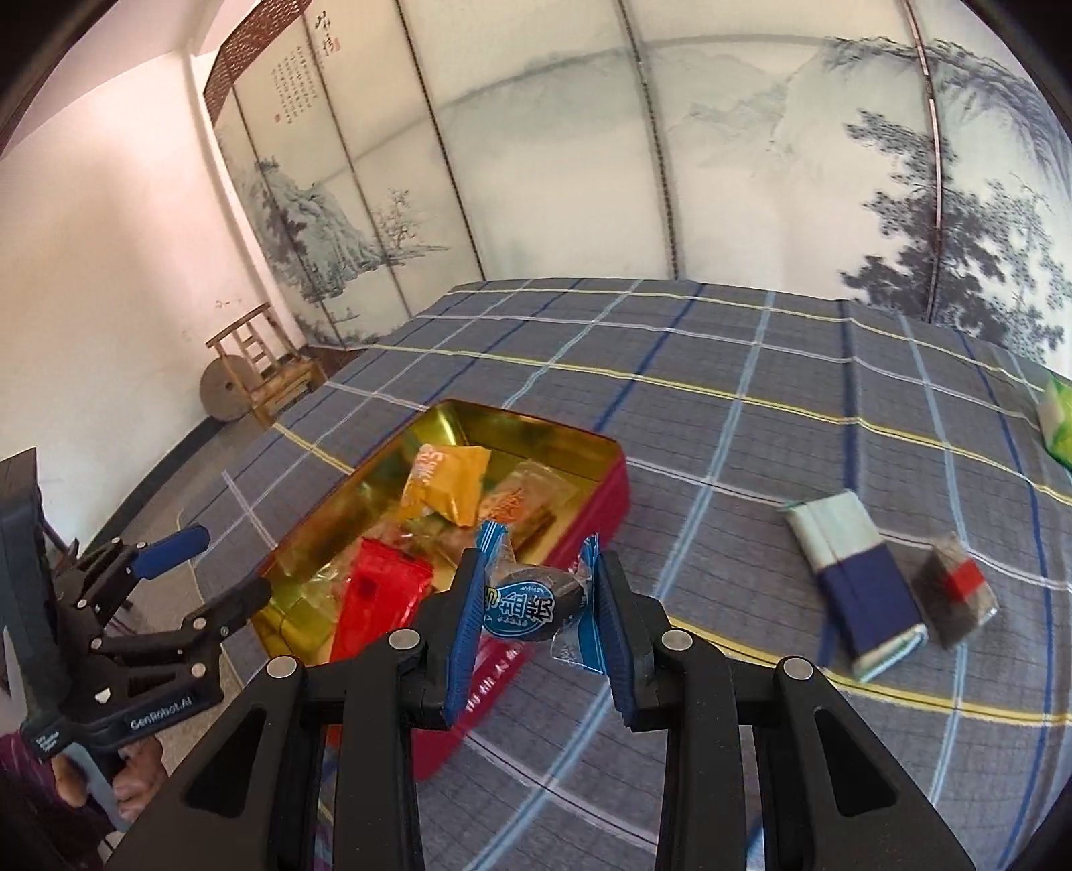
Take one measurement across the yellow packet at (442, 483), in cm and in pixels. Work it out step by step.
True size: about 5.2 cm
Endpoints: (408, 476), (482, 492)
Apparent size = sqrt((482 - 408)^2 + (492 - 476)^2) = 76 px
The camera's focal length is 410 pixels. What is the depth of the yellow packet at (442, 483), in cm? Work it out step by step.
Distance = focal length * true size / apparent size = 410 * 5.2 / 76 = 28.1 cm
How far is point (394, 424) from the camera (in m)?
0.434
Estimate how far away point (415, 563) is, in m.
0.216
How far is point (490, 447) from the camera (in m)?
0.352
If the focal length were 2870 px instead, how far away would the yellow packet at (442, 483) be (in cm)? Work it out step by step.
Distance = focal length * true size / apparent size = 2870 * 5.2 / 76 = 196.4 cm
